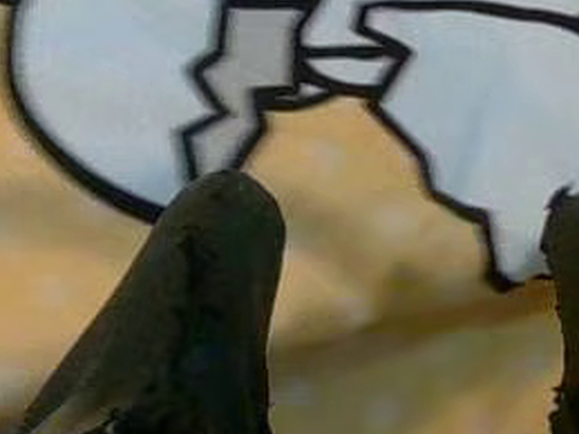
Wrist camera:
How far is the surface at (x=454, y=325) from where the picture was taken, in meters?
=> 0.283 m.
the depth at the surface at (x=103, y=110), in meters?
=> 0.255 m.
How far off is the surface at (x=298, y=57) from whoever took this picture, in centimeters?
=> 27.8 cm.
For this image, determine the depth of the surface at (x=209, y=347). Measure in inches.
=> 2.9 in.
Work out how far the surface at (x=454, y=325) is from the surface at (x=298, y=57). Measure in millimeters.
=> 96 mm.
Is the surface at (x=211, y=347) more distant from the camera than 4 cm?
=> Yes.
